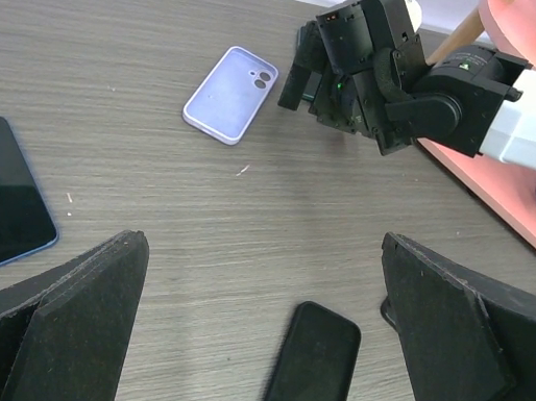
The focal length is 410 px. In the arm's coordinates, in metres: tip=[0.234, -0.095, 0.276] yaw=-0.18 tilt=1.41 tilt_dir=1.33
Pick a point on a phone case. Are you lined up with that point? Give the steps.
Phone case: pixel (222, 107)
Where the gripper would land if lowered straight down: (167, 354)
Gap right in the image ~ 0.033 m
Gap up in the image ~ 0.289 m
Image right, in the arm's axes = (cos(yaw), sin(yaw)) = (cos(-0.18), sin(-0.18)) = (0.984, -0.179)
Image up, in the arm's axes = (-sin(yaw), cos(yaw)) = (0.179, 0.984)
Move = gap right * image right + gap up * image up = 0.033 * (0.984, -0.179) + 0.289 * (0.179, 0.984) = (0.084, 0.278) m
New position = tip + move = (0.234, -0.095) + (0.084, 0.278) = (0.318, 0.183) m
Distance to move = sqrt(0.084**2 + 0.278**2) = 0.290 m
Lined up (within 0.02 m)? 0.290 >= 0.02, so no
